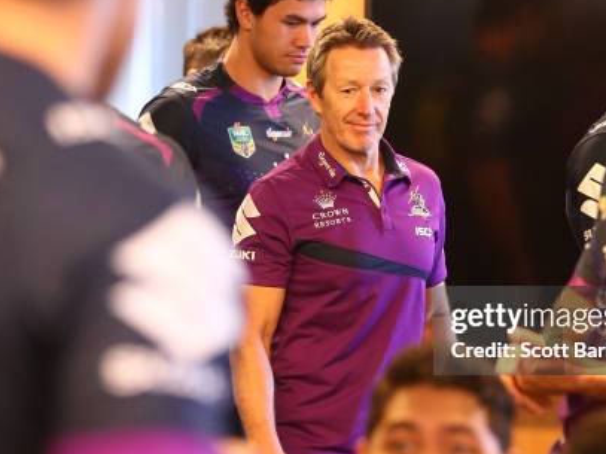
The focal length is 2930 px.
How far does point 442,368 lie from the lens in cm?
511

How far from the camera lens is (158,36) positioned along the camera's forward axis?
15.6m

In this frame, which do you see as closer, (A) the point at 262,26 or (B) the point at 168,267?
(B) the point at 168,267

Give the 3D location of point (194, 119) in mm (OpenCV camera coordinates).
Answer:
(-316, -312, 8548)

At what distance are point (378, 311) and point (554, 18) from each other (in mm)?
2497

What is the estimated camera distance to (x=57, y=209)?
161 cm

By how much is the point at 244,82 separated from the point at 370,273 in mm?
1716

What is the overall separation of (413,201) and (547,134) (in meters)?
1.99

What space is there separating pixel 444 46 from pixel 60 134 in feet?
26.0

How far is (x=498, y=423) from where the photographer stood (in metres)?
4.99

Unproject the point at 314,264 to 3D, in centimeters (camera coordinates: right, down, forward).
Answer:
(3, 9, 725)

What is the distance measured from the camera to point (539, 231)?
9467 mm

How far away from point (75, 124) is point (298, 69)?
715 centimetres

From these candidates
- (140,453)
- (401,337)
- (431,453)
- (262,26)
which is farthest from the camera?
(262,26)

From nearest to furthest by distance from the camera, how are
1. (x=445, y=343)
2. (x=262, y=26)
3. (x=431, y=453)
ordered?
(x=431, y=453) → (x=445, y=343) → (x=262, y=26)

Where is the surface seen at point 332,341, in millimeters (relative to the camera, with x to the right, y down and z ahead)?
(73, 282, 7214)

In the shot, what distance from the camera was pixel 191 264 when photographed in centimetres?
166

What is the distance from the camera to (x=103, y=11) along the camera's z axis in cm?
179

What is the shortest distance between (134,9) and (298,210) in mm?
5463

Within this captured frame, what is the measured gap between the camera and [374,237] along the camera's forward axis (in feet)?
23.9

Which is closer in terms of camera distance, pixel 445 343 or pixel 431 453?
pixel 431 453

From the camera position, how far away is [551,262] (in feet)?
30.9

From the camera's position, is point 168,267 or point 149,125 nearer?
point 168,267
